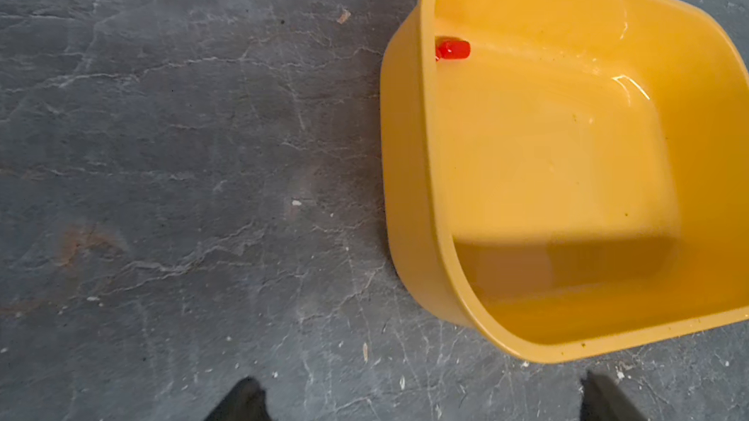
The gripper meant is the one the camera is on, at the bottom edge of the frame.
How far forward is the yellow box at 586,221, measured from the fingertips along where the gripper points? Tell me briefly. The yellow box at 586,221 is 16.9 centimetres ahead.
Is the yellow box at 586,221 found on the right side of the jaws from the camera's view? yep
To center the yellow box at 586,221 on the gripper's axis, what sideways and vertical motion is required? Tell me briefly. It's 10.2 centimetres right and 8.0 centimetres down.
